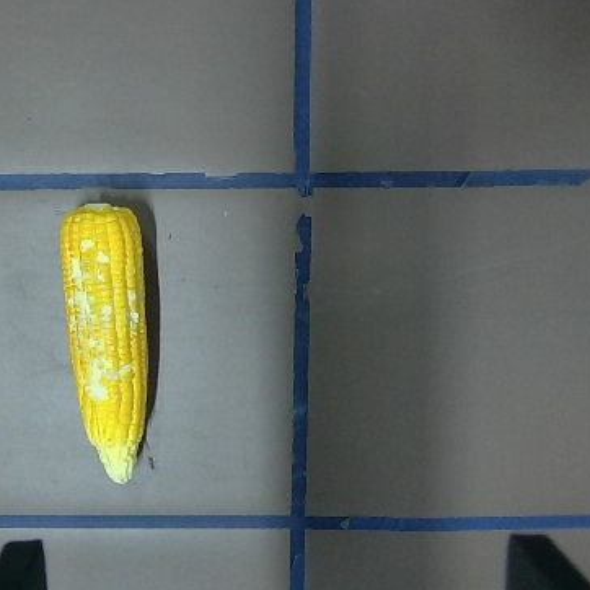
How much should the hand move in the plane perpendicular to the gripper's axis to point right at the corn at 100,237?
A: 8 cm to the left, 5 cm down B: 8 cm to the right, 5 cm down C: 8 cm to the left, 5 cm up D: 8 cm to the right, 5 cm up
C
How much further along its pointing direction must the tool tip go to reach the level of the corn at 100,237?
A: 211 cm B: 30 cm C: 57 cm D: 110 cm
B
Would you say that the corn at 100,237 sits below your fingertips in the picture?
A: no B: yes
A
